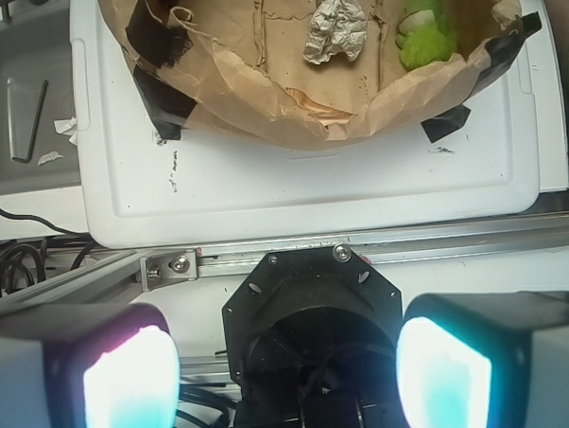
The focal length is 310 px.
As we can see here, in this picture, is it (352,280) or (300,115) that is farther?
(352,280)

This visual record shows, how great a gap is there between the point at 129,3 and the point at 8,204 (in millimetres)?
283

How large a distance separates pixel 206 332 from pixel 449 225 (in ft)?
0.837

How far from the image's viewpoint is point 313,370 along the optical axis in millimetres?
207

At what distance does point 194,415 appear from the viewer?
0.303 meters

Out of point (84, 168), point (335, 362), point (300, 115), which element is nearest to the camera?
point (300, 115)

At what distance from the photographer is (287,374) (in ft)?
0.685

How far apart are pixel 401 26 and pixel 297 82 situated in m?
0.100

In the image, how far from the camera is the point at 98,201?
0.285 m

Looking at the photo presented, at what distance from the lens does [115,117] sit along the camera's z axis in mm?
281

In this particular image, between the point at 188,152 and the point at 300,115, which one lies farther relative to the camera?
the point at 188,152

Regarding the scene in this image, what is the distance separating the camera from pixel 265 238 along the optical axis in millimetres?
289

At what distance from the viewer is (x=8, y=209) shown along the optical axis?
0.994ft

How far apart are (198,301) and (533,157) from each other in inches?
13.86

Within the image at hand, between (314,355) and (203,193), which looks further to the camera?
(203,193)

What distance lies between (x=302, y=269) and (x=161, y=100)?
179mm

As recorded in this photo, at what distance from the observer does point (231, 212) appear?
285 millimetres

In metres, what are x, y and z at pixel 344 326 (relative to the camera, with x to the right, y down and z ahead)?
(0.040, 0.074, 0.206)

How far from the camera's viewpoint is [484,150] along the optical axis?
28.6 centimetres

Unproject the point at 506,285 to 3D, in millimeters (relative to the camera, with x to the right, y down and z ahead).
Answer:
(212, 68, 291)

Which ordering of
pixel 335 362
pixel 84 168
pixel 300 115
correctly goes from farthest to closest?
1. pixel 84 168
2. pixel 335 362
3. pixel 300 115

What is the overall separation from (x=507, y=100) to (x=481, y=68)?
0.539 feet

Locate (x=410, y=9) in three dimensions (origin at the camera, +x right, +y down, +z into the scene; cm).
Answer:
(10.4, -16.7, 24.6)
